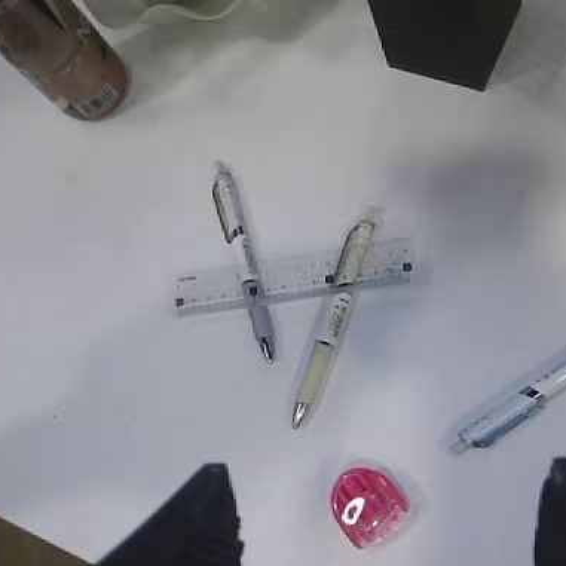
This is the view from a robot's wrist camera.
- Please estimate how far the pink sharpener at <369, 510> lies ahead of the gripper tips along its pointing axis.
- Still 22.7 cm.
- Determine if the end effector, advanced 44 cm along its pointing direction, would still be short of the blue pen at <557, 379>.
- no
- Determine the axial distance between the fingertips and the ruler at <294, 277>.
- The ruler at <294, 277>: 33.9 cm.
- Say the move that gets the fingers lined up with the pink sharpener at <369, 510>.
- Shift 0.3 cm to the left and 18.6 cm down.
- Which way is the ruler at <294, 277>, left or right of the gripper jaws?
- I'm going with left.
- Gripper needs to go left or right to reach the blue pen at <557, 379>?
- That's right.
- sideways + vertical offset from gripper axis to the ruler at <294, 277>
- To center the ruler at <294, 277> on the tool axis, the gripper moves 4.9 cm to the left and 9.0 cm down.
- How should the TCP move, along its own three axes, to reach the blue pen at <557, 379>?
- In the end effector's own frame, reaching the blue pen at <557, 379> takes a move of 10.4 cm to the right, 12.4 cm down and 26.0 cm forward.
